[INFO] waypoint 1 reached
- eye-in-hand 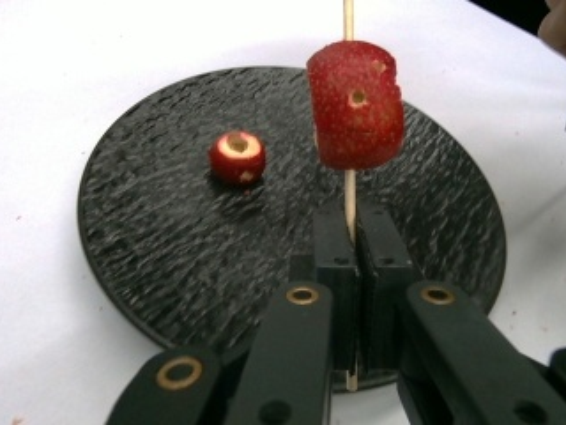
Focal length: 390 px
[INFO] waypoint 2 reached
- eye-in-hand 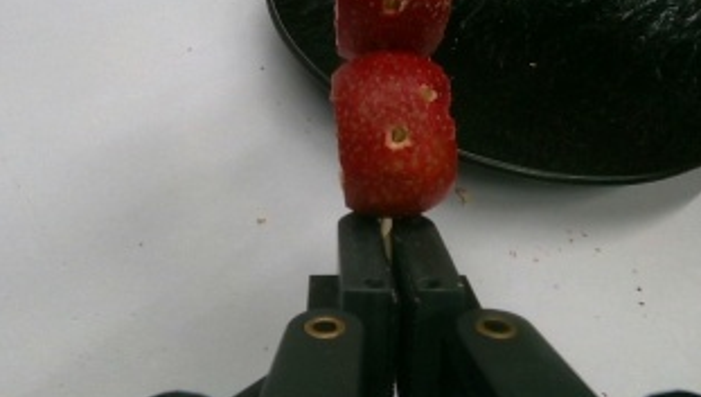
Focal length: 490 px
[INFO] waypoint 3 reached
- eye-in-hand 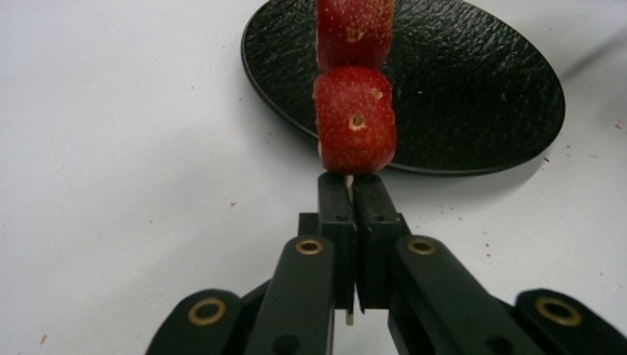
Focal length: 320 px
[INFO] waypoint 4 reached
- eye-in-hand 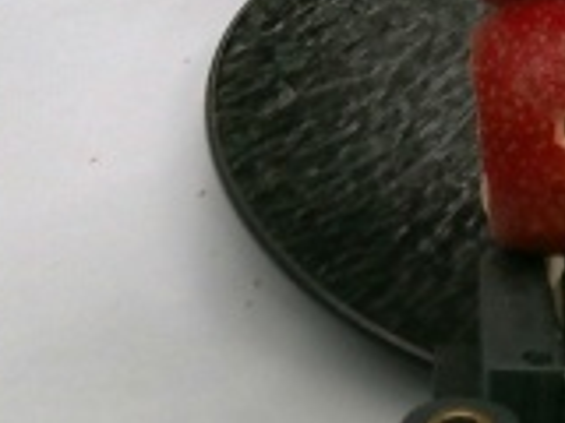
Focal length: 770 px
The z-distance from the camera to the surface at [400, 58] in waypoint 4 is two hundred thirty-six millimetres.
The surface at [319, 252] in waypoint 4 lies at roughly one hundred seventy millimetres from the camera.
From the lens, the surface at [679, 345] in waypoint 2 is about one hundred fifty-one millimetres away.
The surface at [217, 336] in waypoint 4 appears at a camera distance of one hundred eighty-three millimetres.
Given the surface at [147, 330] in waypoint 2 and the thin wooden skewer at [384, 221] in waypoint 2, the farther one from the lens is the surface at [147, 330] in waypoint 2.
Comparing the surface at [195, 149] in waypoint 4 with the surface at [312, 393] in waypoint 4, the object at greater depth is the surface at [195, 149] in waypoint 4.
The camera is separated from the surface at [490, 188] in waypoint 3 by one hundred seventy-eight millimetres.
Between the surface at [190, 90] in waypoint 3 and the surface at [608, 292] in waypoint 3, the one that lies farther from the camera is the surface at [190, 90] in waypoint 3.
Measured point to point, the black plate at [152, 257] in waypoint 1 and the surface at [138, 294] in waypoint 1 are twenty millimetres apart.
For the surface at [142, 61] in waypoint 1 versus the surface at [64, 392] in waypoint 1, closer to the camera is the surface at [64, 392] in waypoint 1.
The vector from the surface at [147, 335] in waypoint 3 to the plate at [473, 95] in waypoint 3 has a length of two hundred twenty-two millimetres.
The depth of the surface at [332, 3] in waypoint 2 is two hundred fourteen millimetres.
